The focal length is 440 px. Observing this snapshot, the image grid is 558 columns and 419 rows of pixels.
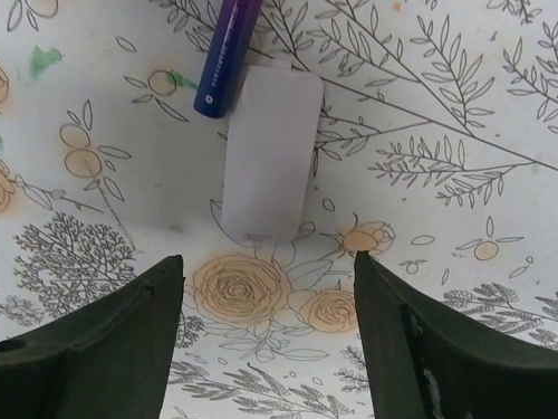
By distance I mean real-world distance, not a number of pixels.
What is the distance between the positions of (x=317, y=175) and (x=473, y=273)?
0.254 ft

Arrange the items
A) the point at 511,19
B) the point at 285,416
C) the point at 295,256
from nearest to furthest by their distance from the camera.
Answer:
the point at 511,19 → the point at 295,256 → the point at 285,416

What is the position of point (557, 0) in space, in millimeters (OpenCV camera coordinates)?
(76, -57, 120)

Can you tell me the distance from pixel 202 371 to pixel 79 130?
0.13 metres

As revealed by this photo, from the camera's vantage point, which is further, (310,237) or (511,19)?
(310,237)

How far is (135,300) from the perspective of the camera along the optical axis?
102mm

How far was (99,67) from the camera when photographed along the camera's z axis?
5.16 inches

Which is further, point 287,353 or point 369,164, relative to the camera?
point 287,353

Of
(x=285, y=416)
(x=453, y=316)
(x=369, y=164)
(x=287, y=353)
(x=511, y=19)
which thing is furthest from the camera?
(x=285, y=416)

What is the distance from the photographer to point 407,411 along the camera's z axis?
3.57 inches

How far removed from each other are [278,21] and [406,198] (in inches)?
2.91

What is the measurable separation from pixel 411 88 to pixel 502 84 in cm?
2.8

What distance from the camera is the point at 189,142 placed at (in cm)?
14.4

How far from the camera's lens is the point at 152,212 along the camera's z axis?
0.524 feet

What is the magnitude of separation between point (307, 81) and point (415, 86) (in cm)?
3.3

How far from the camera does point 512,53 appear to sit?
12.8 centimetres

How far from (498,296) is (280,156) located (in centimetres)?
11.0

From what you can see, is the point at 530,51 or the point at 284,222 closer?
the point at 530,51

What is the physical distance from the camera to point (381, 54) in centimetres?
12.8

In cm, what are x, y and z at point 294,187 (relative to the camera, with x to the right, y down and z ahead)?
(0.5, -0.8, 15.3)

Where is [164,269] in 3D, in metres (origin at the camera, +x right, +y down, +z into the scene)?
(-0.034, 0.018, 0.128)

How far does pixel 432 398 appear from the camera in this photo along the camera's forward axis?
0.08 meters

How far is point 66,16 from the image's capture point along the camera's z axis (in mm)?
123
